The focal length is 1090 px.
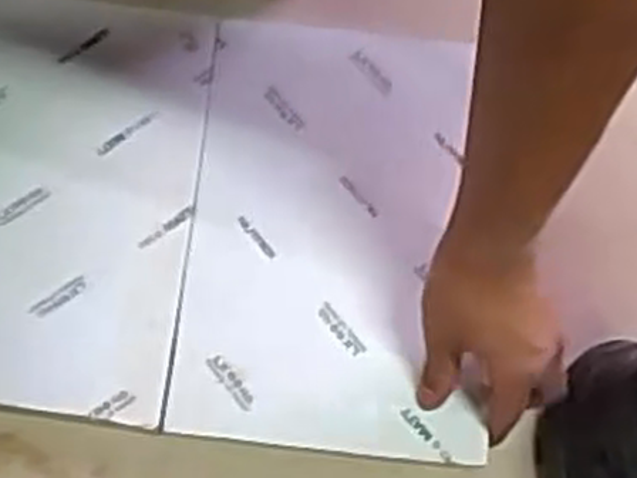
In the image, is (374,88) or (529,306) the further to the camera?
(374,88)

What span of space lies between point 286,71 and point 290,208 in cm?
10.3

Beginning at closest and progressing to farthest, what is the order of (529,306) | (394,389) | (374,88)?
(529,306), (394,389), (374,88)

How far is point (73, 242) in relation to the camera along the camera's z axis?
2.294ft

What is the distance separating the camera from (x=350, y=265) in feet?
2.357

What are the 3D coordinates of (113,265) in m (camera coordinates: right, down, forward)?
(-0.134, 0.017, 0.700)

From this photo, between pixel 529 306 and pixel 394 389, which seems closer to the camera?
pixel 529 306

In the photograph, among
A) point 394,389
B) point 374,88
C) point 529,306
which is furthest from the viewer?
point 374,88

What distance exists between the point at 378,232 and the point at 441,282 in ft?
0.325

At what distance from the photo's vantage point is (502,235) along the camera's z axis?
57.5 cm

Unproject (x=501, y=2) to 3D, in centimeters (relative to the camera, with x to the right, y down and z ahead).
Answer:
(8.0, -10.5, 49.4)

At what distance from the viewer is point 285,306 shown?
2.313 ft

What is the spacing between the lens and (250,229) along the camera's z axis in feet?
2.362

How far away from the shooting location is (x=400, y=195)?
0.737 meters

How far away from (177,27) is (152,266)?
0.180 meters

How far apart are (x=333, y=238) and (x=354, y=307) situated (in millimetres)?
49

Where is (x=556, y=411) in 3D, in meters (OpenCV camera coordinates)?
(0.145, 0.106, 0.696)

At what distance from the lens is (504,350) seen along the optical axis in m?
0.634

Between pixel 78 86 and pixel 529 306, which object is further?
pixel 78 86

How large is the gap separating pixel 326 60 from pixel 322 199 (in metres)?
0.105

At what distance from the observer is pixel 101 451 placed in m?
0.675

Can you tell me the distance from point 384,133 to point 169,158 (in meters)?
0.147

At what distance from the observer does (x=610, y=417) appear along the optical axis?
0.648 m
